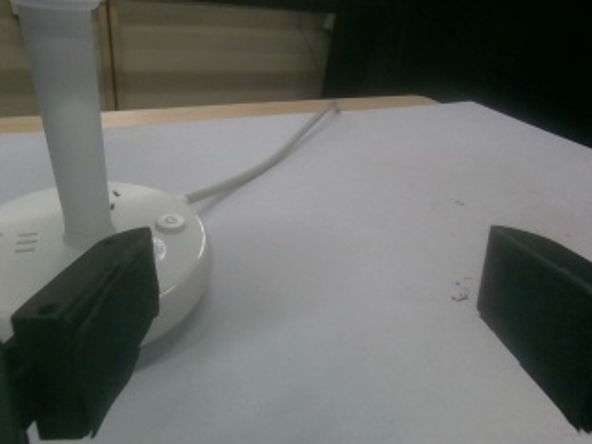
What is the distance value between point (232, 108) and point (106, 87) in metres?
1.001

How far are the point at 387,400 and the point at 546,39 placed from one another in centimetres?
94.4

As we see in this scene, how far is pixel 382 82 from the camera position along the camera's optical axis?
4.459 ft

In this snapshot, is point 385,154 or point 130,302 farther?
point 385,154

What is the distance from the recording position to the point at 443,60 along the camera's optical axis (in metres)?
1.110

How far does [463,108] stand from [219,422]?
0.618m

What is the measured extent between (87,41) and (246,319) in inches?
5.55

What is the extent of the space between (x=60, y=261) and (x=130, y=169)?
5.95 inches

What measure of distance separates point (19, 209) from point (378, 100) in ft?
1.897

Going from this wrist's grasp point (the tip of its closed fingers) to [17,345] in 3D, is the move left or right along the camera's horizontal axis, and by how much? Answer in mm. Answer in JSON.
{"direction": "left", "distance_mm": 48}

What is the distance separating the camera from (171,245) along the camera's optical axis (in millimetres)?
198

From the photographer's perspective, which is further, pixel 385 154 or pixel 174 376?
pixel 385 154

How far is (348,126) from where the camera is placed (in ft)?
1.558

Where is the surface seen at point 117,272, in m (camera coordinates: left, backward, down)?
(0.033, -0.073, 0.009)

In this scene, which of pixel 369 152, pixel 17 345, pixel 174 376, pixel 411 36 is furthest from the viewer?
pixel 411 36

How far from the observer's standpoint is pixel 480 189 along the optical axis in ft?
1.263

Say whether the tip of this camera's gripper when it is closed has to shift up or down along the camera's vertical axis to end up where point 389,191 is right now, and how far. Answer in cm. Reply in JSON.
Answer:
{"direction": "up", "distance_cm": 3.3}

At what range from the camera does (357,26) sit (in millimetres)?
1452

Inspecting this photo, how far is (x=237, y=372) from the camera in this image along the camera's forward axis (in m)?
0.177

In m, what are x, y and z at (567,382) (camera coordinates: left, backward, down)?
(-0.047, -0.071, 0.028)

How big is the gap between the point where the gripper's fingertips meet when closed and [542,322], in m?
0.056

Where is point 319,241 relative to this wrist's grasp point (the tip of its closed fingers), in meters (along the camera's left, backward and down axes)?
(-0.010, -0.159, 0.007)

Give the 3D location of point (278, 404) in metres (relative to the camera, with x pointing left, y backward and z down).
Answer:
(0.008, -0.168, 0.077)

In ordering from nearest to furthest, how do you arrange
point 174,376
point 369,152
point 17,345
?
point 17,345, point 174,376, point 369,152

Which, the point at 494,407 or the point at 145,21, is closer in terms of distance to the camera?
the point at 494,407

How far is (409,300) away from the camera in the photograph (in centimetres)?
23.7

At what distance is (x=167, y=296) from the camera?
0.172m
